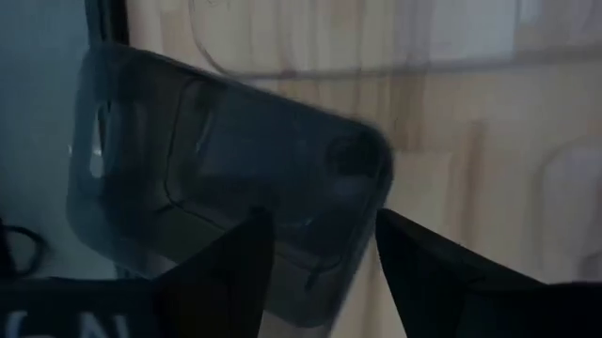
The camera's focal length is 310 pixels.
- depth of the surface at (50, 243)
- 13.8 in
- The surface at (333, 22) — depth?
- 9.3 in
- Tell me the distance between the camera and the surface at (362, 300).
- 10.3 in
